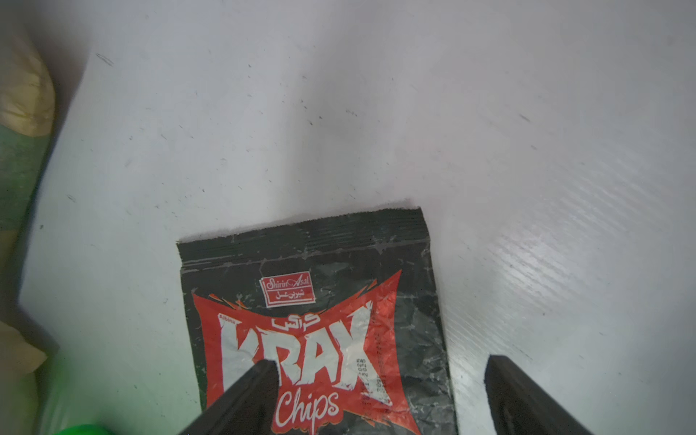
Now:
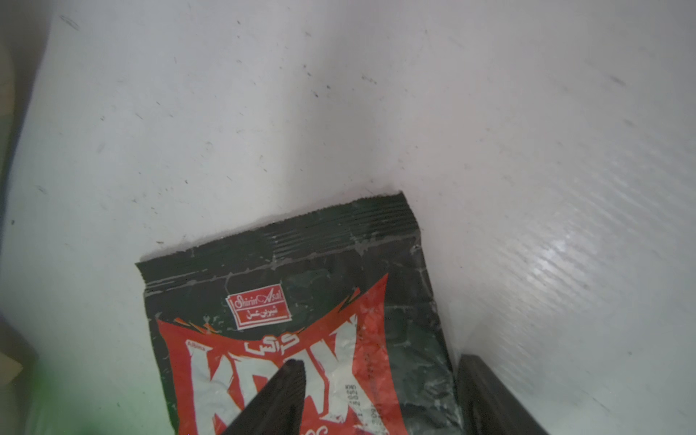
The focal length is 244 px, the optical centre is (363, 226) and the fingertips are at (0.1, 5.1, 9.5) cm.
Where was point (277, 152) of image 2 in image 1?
[280, 167]
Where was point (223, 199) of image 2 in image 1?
[235, 204]
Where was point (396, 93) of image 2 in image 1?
[371, 123]
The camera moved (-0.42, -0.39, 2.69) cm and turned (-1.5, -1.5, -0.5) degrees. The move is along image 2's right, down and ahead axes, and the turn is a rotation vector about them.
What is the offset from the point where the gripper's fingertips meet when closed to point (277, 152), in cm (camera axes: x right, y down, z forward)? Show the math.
In image 1: (280, 167)
Lens distortion: small
With the camera's turn undone = (280, 167) rotated by (1.5, 1.5, 0.5) degrees = (287, 160)
Shift in x = 287 - 277 = 10 px
Pixels from centre = 287 - 363 = -76 px
Depth = (focal length · move right - pixels from centre · move ahead) / shift = (244 · (-0.42) - (-76) · 2.69) / 10 = (-102.48 - (-204.44)) / 10 = 101.96 / 10 = 10.2 cm
Right of the camera ≈ -3.6 cm
Down from the camera ≈ -2.9 cm
Offset = (right, down, depth) - fingertips = (-3.6, -2.9, 10.2) - (0.1, 5.1, 9.5) = (-3.7, -8.0, 0.7) cm
Between the fingers? no
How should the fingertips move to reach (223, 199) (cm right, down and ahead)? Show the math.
In image 1: (235, 204)
Lens distortion: small
With the camera's turn undone = (235, 204) rotated by (1.5, 1.5, 0.5) degrees = (243, 197)
Shift in x = 243 - 223 = 20 px
Pixels from centre = 243 - 363 = -120 px
Depth = (focal length · move right - pixels from centre · move ahead) / shift = (244 · (-0.42) - (-120) · 2.69) / 20 = (-102.48 - (-322.8)) / 20 = 220.32 / 20 = 11.0 cm
Right of the camera = (x - centre x) · depth / focal length = (223 - 363) · 11.0 / 244 = -6.3 cm
Down from the camera = (y - centre y) · depth / focal length = (199 - 226) · 11.0 / 244 = -1.2 cm
Offset = (right, down, depth) - fingertips = (-6.3, -1.2, 11.0) - (0.1, 5.1, 9.5) = (-6.4, -6.3, 1.5) cm
Between the fingers? no
